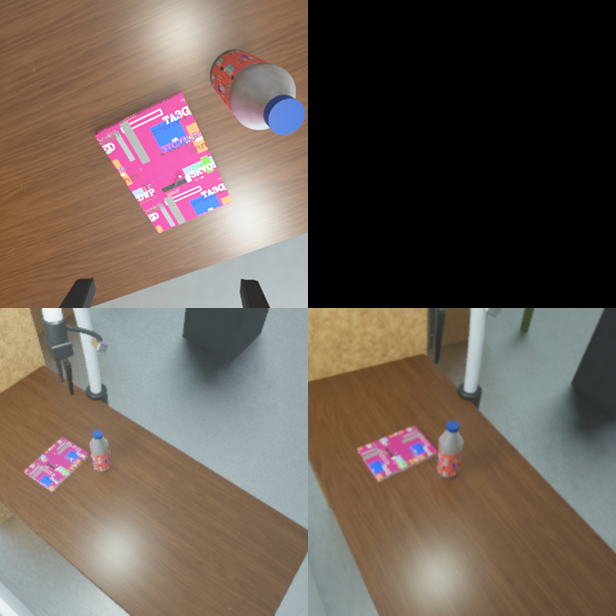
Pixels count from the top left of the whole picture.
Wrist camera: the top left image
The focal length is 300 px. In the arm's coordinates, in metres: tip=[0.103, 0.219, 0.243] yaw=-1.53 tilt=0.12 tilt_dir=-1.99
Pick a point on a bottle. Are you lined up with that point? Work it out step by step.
Bottle: pixel (257, 92)
Where the gripper would land: (157, 105)
Offset right in the picture ≈ 0.087 m
Offset up in the picture ≈ 0.048 m
Picture right, in the arm's axes = (cos(yaw), sin(yaw)) = (cos(-1.53), sin(-1.53)) = (0.041, -0.999)
Picture up, in the arm's axes = (-sin(yaw), cos(yaw)) = (0.999, 0.041)
Move = offset right × picture right + offset up × picture up = 0.087 × (0.041, -0.999) + 0.048 × (0.999, 0.041) = (0.052, -0.085) m
Target = tip + move = (0.103, 0.219) + (0.052, -0.085) = (0.155, 0.134) m
Distance to move = √(0.052² + (-0.085)²) = 0.100 m
Lined up (within 0.02 m)? 0.100 ≥ 0.02, so no
